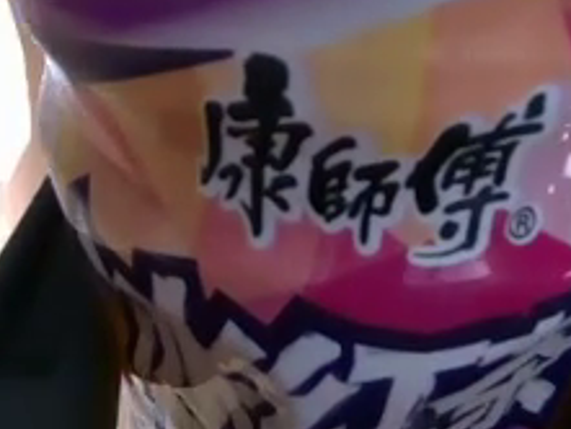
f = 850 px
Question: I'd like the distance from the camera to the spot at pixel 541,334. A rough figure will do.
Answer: roughly 3 inches

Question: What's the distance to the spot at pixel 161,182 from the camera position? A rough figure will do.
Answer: roughly 3 inches

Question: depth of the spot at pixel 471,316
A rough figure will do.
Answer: roughly 3 inches

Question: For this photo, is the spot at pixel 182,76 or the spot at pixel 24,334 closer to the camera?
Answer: the spot at pixel 182,76

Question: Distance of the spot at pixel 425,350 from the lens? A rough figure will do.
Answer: roughly 3 inches

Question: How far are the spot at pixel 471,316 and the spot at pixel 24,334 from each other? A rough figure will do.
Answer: roughly 2 inches

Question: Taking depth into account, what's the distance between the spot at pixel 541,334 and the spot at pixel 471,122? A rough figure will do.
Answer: roughly 1 inch

